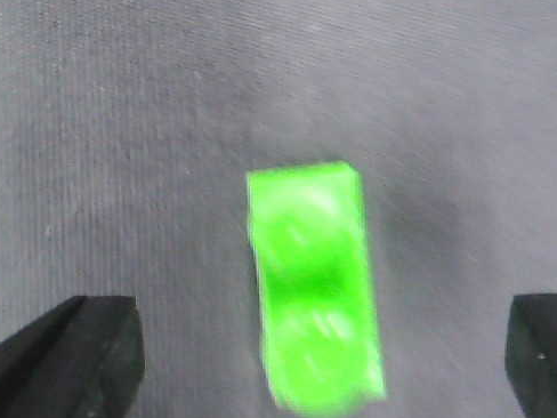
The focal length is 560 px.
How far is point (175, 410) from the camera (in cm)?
19.9
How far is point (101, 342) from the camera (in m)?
0.10
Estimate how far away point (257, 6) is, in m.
0.20
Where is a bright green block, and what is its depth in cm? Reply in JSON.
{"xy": [322, 355], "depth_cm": 16.3}
